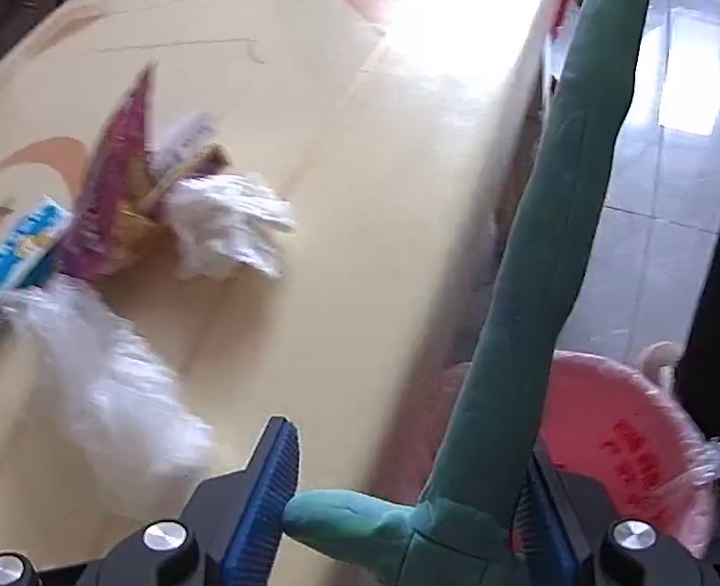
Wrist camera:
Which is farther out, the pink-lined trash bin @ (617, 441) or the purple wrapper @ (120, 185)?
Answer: pink-lined trash bin
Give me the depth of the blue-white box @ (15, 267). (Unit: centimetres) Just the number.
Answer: 35.0
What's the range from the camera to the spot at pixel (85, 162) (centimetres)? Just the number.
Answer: 44.0
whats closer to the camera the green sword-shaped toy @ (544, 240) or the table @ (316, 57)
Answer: green sword-shaped toy
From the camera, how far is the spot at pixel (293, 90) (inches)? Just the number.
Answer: 16.7
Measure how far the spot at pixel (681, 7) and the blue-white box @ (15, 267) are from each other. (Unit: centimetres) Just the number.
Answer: 158.2
